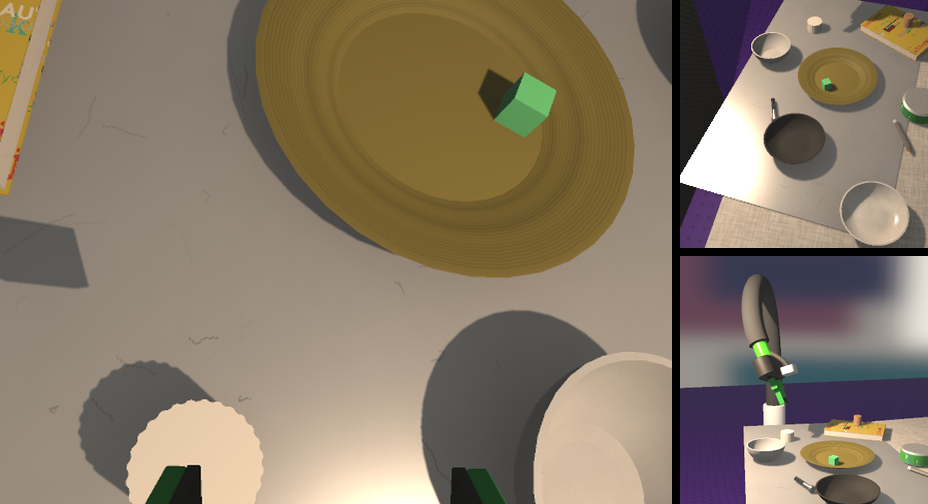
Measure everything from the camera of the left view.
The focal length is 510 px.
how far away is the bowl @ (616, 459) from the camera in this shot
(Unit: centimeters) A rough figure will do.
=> That's 22 cm.
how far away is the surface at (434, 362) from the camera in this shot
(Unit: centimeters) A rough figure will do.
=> That's 21 cm.
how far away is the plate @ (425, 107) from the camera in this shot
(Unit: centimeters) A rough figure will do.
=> That's 25 cm.
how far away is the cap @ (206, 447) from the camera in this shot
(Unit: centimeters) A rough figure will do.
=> That's 15 cm.
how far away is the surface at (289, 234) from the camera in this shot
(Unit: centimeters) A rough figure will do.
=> That's 22 cm.
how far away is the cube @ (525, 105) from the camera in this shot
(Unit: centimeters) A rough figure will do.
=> That's 25 cm.
